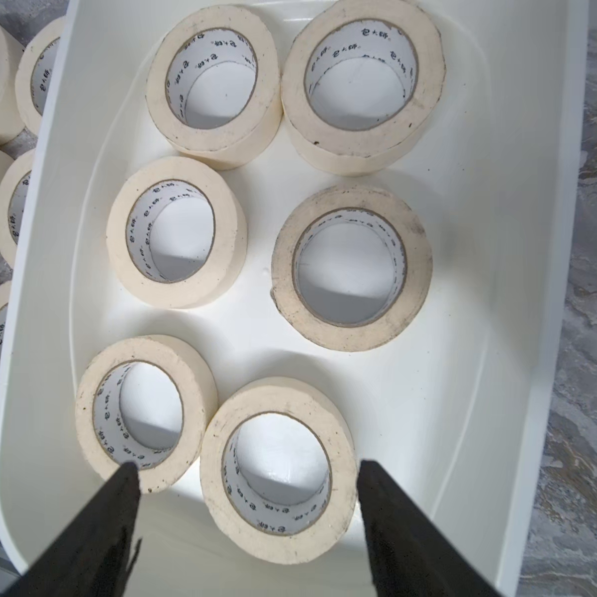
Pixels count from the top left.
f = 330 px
TCP approach offset of the shallow white plastic tub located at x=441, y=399 = 128 millimeters
the shallow white plastic tub horizontal side vs hand = right
